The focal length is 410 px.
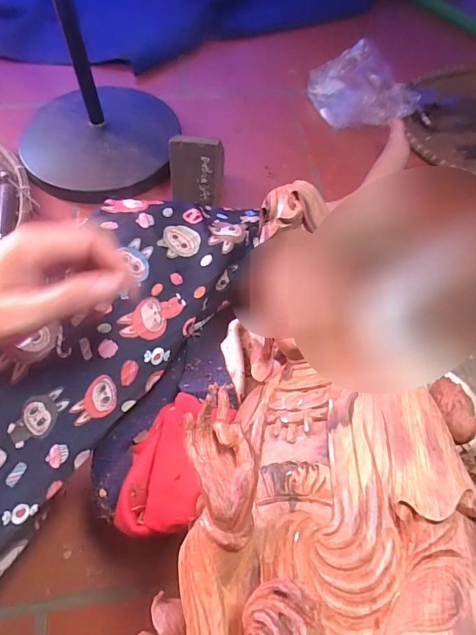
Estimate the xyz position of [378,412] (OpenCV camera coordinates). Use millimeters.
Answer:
(77, 52, 223)

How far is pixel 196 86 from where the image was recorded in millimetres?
819

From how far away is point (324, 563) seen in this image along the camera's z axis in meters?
0.187

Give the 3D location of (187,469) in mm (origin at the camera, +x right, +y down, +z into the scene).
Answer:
(-37, 111, 300)

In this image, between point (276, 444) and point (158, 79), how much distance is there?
0.813 meters

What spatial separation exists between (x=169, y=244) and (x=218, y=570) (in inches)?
11.06

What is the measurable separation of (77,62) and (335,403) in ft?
1.989

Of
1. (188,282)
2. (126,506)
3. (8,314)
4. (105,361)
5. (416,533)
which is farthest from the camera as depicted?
(188,282)

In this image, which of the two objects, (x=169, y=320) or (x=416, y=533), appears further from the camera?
(x=169, y=320)

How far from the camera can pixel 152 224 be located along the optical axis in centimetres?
38.6

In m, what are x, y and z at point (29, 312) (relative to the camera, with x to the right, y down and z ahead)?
(-0.121, -0.003, 0.238)

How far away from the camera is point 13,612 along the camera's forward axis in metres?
0.408

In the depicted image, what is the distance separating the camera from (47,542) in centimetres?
43.8

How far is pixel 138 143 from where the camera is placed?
66.8cm

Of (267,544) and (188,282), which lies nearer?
(267,544)

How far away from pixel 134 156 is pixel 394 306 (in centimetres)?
47.3

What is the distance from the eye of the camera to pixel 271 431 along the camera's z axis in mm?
238

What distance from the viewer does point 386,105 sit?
2.337 feet

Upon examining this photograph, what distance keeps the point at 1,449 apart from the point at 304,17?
3.218ft

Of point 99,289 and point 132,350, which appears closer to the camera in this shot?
point 99,289

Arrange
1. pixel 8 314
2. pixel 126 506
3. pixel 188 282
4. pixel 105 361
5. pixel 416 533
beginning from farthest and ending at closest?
pixel 188 282
pixel 105 361
pixel 126 506
pixel 8 314
pixel 416 533

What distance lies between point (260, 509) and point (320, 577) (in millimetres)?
41

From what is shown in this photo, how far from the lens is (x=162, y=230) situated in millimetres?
389
